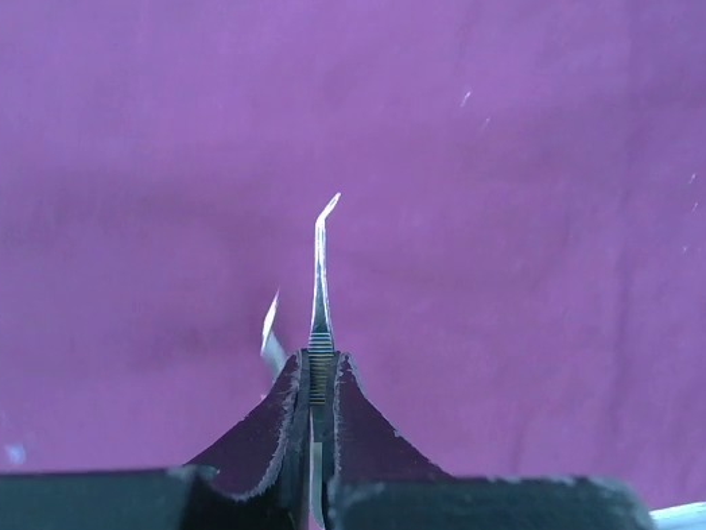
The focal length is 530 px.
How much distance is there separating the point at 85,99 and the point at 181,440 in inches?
5.32

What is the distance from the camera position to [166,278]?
0.196 metres

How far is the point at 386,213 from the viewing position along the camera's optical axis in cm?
19.9

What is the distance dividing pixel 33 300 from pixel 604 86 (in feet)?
0.743

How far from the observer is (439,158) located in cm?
19.5

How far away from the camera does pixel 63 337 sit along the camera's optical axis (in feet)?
0.651

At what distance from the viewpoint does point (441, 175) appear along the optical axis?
197mm

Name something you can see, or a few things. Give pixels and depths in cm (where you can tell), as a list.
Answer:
- cloth [522,149]: 19.7 cm
- bent tweezers [319,263]

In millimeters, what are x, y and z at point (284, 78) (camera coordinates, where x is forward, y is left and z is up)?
(182, 24, 64)

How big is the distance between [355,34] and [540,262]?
112mm

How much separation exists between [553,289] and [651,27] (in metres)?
0.103

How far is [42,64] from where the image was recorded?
17.3 cm

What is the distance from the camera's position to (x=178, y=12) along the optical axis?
174 millimetres

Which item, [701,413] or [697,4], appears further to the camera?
[701,413]

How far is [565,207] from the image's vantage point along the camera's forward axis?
0.672 feet

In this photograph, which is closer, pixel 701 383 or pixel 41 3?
pixel 41 3

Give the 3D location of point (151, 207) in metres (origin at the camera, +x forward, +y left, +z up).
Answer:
(0.189, 0.072, 0.021)

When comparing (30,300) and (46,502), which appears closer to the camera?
(46,502)
